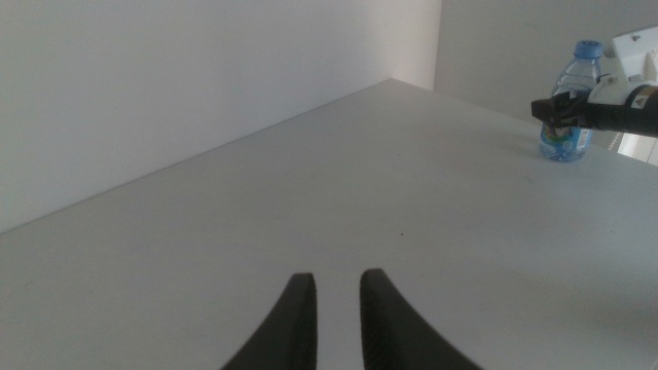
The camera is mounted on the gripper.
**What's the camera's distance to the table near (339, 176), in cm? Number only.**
66.7

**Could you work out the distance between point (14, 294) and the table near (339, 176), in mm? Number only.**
410

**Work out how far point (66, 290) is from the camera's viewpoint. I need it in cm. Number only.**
50.2

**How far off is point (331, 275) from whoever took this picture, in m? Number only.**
0.501

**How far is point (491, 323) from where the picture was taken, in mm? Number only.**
440

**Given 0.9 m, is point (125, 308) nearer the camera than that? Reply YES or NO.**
YES

